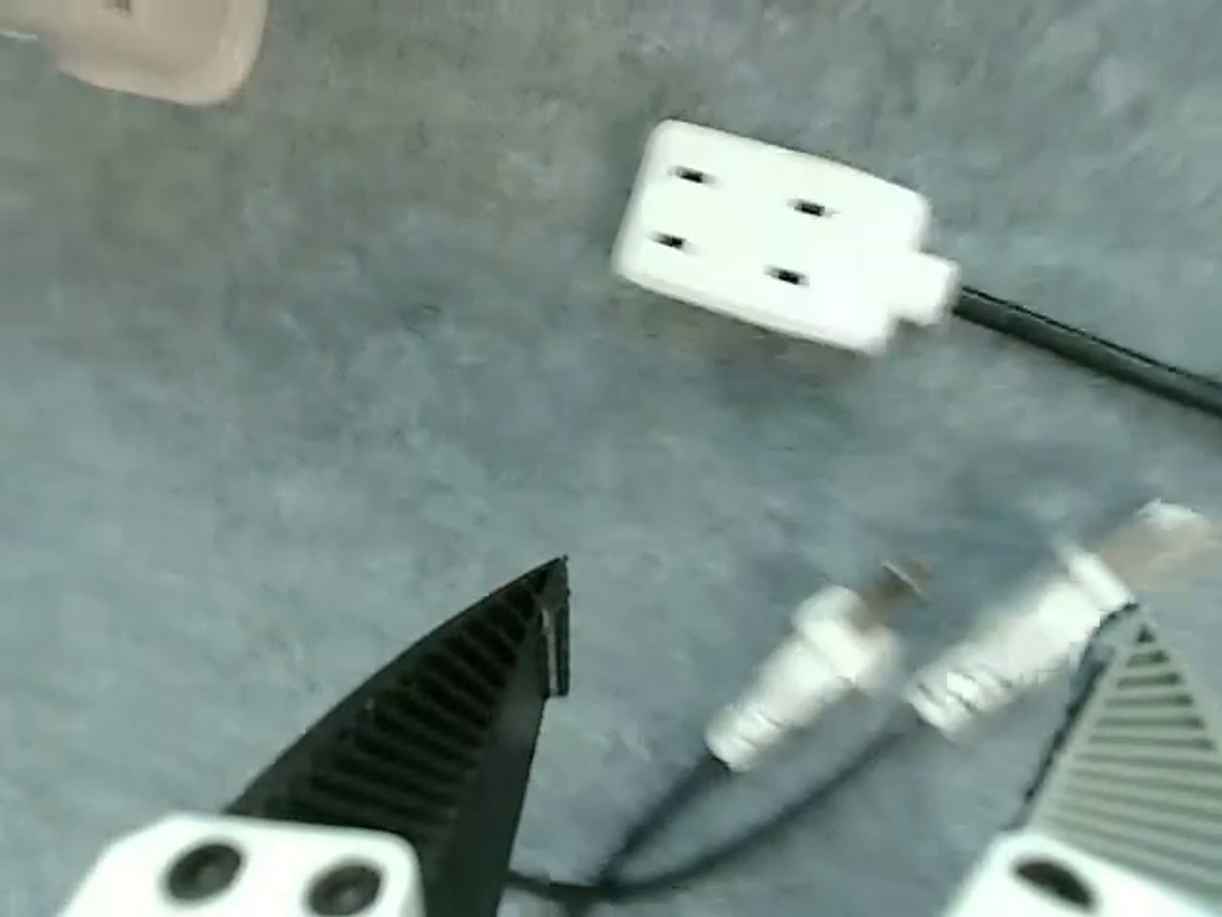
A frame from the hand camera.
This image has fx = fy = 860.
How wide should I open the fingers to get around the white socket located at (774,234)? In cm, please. 3.2cm
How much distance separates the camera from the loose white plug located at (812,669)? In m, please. 0.145m
